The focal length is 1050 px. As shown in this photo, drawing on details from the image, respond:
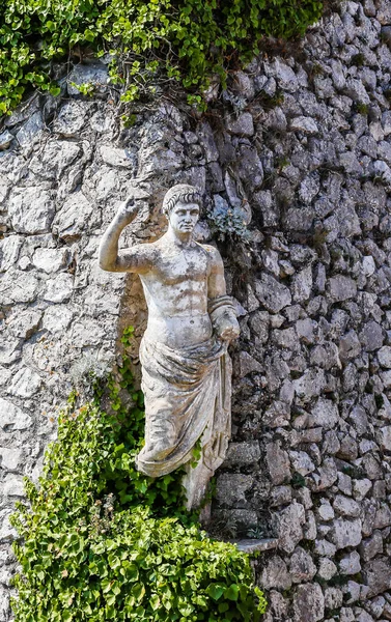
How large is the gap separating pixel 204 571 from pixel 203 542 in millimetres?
187

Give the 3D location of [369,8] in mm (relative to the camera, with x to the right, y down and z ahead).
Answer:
(1340, -2324, 8047)

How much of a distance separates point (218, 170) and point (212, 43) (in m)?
0.77

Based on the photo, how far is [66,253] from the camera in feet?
20.5

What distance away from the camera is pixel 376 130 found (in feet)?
25.7

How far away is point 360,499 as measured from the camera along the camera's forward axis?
271 inches

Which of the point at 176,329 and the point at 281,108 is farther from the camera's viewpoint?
the point at 281,108

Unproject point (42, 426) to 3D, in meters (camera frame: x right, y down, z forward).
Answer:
(-0.91, 0.69, 6.22)

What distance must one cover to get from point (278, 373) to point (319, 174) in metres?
1.52

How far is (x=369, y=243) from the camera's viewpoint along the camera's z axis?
296 inches

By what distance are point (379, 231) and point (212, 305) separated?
231cm

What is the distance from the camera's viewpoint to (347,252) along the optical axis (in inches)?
285

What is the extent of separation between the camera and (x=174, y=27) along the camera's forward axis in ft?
20.0

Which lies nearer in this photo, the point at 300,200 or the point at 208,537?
the point at 208,537

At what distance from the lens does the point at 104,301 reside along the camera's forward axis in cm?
604

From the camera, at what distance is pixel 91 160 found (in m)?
6.27

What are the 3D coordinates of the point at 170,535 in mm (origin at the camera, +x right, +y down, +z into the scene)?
(-133, 1203, 5609)

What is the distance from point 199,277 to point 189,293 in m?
0.11

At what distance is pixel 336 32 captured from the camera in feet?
25.0

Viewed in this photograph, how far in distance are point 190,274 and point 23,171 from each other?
1512 mm
